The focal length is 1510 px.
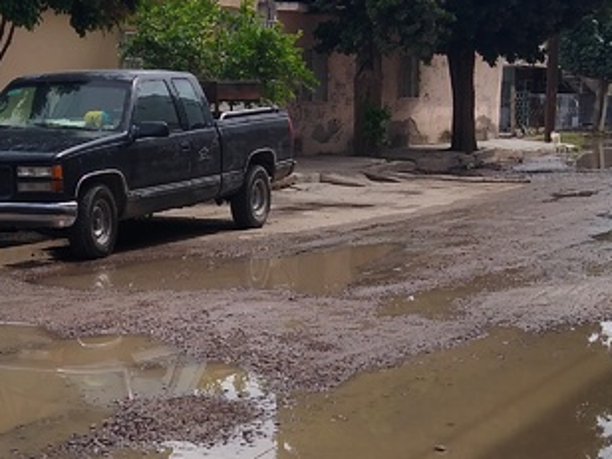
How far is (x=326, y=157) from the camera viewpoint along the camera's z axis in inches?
1295

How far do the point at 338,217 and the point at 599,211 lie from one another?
3.66 metres

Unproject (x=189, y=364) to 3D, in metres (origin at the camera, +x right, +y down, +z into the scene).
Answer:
(-0.72, 0.83, 9.25)

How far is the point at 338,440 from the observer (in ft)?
24.7

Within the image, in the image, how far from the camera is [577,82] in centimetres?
5819

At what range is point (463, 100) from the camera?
35017 mm

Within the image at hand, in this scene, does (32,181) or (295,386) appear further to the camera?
(32,181)

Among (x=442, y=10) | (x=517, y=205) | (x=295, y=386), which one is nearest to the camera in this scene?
(x=295, y=386)

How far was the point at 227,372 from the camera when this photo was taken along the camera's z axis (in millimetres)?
9044

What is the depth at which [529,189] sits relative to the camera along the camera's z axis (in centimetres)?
2539

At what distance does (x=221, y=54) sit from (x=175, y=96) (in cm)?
797

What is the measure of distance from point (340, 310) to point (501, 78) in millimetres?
37875

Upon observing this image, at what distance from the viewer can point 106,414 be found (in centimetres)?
781

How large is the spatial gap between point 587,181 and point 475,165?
5.68 meters

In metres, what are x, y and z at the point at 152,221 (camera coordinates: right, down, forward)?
(-1.87, -0.10, 18.24)

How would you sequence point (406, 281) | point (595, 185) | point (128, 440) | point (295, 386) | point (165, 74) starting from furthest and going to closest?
point (595, 185) > point (165, 74) > point (406, 281) > point (295, 386) > point (128, 440)

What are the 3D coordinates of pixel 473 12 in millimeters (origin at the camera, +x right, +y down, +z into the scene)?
(3527, -4584, 32726)

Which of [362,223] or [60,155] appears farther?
[362,223]

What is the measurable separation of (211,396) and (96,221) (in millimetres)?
6249

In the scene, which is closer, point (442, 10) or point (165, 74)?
point (165, 74)

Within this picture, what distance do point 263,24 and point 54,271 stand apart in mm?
12929

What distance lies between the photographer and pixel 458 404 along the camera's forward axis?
8.42 meters

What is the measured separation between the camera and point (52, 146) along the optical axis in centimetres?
1412
